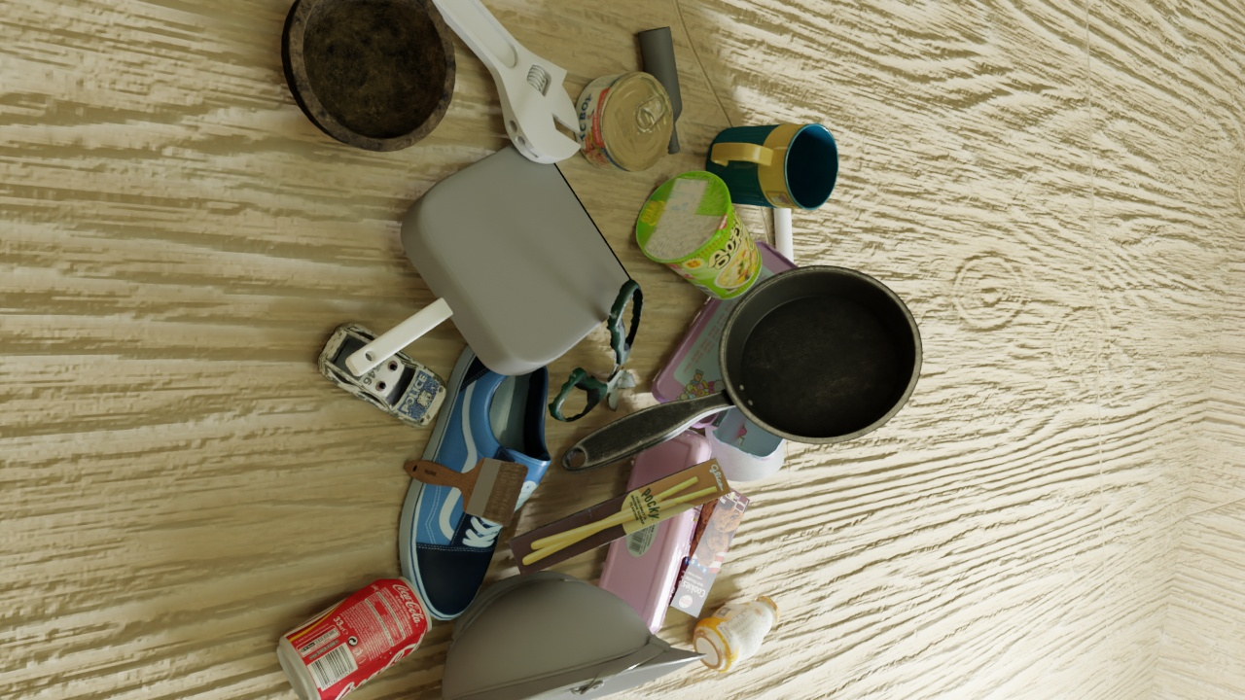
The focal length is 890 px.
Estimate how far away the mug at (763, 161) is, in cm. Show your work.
Edges: (705, 164), (838, 167)
True size ≈ 13.0 cm
Size in pixels = sqrt((838 - 705)^2 + (167 - 164)^2) = 133 px
Distance = focal length * true size / size in pixels = 890 * 13.0 / 133 = 87.0 cm
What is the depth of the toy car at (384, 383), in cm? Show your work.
Edges: (326, 341), (438, 412)
True size ≈ 10.2 cm
Size in pixels = sqrt((438 - 326)^2 + (412 - 341)^2) = 133 px
Distance = focal length * true size / size in pixels = 890 * 10.2 / 133 = 68.3 cm
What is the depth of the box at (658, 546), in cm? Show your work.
Edges: (693, 430), (638, 615)
True size ≈ 19.6 cm
Size in pixels = sqrt((693 - 638)^2 + (615 - 430)^2) = 193 px
Distance = focal length * true size / size in pixels = 890 * 19.6 / 193 = 90.4 cm
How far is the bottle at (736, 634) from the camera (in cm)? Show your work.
Edges: (697, 652), (776, 604)
True size ≈ 10.7 cm
Size in pixels = sqrt((776 - 697)^2 + (652 - 604)^2) = 92 px
Distance = focal length * true size / size in pixels = 890 * 10.7 / 92 = 103.5 cm
